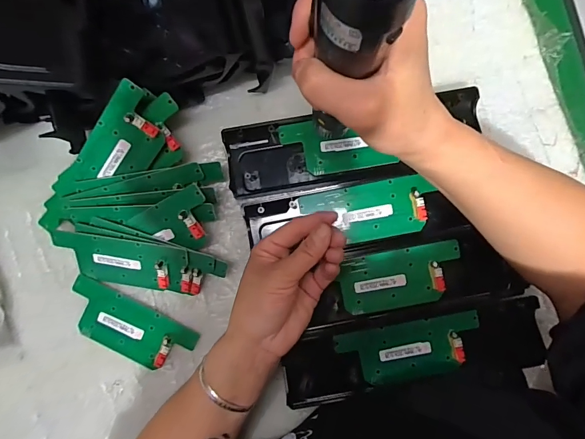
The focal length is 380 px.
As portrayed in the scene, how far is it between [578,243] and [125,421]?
1.408 feet

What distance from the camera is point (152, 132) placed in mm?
335

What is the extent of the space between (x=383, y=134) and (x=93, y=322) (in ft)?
1.133

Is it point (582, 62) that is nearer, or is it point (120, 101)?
point (120, 101)

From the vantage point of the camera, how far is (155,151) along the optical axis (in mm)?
358

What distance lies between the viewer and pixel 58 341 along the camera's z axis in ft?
1.294

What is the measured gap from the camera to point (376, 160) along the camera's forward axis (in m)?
0.370

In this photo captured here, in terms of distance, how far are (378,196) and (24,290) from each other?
373 mm

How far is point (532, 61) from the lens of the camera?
1.220 feet

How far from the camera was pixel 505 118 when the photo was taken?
37.2cm

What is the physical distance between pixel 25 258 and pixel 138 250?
134 millimetres

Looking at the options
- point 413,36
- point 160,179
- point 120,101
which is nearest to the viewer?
point 413,36

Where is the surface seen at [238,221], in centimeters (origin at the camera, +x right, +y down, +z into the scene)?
(-5.4, 0.2, 38.1)

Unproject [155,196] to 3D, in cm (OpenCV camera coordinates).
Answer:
(-12.9, -2.2, 36.0)

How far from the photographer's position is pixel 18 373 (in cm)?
38.5

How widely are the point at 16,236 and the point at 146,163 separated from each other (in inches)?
6.48

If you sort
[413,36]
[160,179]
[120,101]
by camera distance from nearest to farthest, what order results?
1. [413,36]
2. [120,101]
3. [160,179]

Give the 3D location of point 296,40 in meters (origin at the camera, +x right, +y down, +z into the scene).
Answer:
(0.002, -0.098, 0.208)

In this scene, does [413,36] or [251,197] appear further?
[251,197]

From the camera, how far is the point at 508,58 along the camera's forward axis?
0.373m

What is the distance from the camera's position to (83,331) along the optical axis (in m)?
0.389

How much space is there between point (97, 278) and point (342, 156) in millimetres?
274
